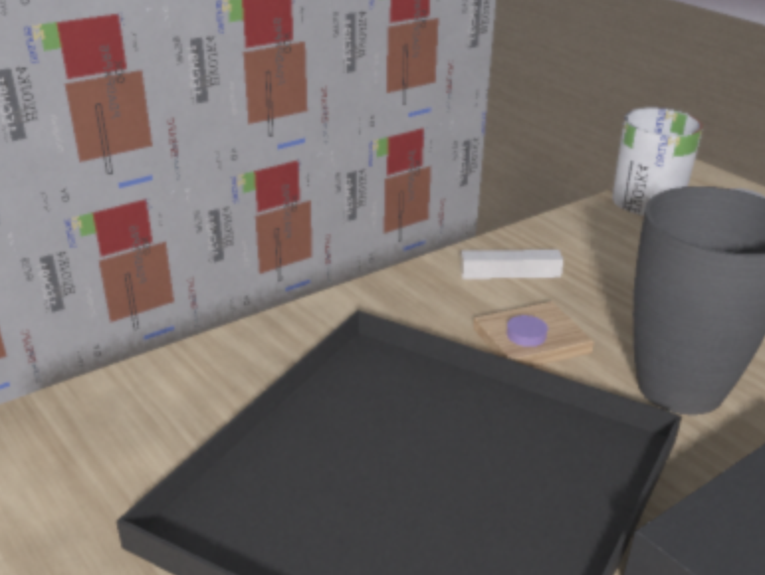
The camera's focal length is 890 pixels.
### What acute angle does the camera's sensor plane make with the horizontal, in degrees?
59

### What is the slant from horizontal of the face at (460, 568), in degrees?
0

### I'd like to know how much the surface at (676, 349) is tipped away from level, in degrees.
81

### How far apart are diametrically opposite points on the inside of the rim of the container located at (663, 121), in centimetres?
6

